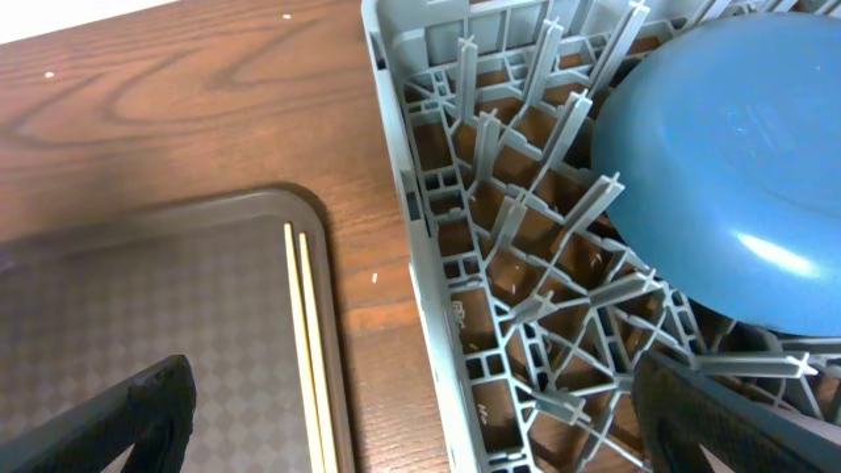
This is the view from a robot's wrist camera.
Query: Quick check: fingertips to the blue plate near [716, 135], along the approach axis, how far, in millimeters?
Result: 150
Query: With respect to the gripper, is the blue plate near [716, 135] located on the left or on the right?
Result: right
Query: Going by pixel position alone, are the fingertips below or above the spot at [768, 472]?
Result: above
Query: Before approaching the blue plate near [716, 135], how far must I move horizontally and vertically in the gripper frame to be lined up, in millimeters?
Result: 154 to the right and 27 up
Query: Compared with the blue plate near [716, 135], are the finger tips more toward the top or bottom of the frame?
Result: bottom
